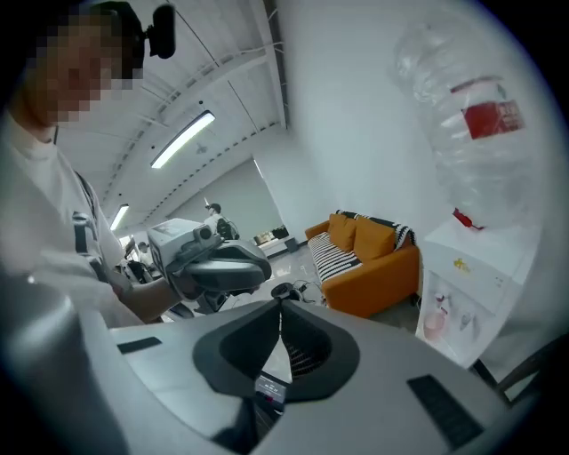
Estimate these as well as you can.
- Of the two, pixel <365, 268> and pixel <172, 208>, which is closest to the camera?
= pixel <365, 268>
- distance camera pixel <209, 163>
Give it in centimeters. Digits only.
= 286
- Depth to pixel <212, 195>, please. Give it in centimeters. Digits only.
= 319
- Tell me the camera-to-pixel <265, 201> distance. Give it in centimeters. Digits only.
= 309
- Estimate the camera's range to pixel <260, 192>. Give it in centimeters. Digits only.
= 305
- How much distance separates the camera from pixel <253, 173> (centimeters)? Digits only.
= 298
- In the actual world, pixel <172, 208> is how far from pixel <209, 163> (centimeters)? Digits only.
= 173
